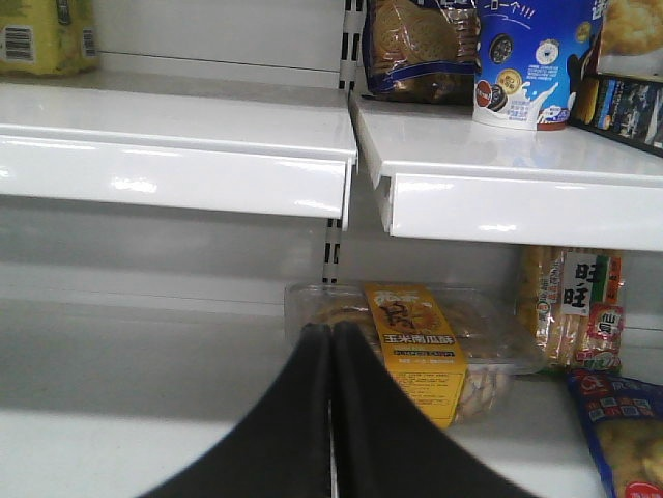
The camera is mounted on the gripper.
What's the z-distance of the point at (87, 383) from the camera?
About 21.0 in.
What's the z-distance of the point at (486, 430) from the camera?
About 20.0 in.
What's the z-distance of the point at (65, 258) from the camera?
About 26.0 in.
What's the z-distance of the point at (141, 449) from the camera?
About 17.9 in.
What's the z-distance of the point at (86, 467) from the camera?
About 17.1 in.
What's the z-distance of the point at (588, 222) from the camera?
About 9.2 in.
